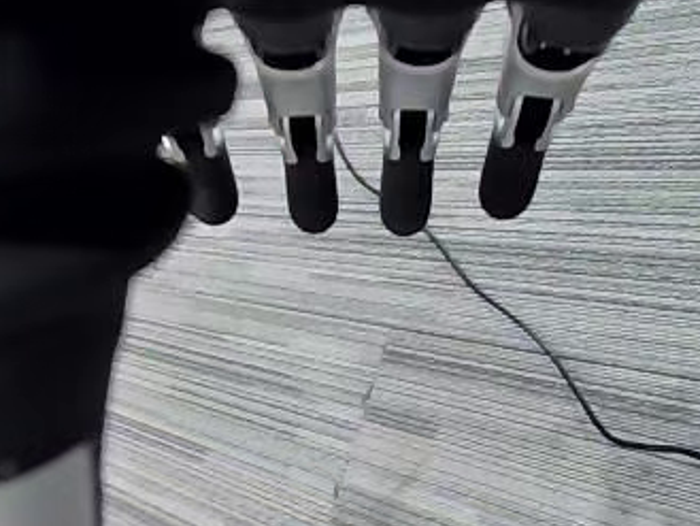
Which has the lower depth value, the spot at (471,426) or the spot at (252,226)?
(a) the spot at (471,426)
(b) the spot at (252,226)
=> (a) the spot at (471,426)
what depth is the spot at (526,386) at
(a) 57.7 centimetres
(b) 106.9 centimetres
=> (a) 57.7 centimetres
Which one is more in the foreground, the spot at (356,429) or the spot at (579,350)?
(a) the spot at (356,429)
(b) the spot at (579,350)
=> (b) the spot at (579,350)
